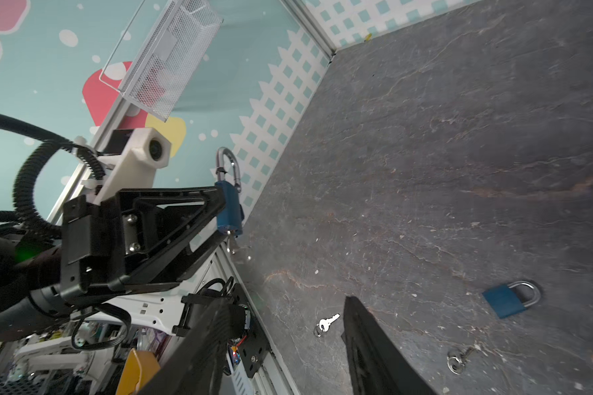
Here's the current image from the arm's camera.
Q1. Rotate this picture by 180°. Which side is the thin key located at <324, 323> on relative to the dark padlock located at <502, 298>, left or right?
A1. right

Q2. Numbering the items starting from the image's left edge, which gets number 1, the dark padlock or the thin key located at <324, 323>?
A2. the thin key

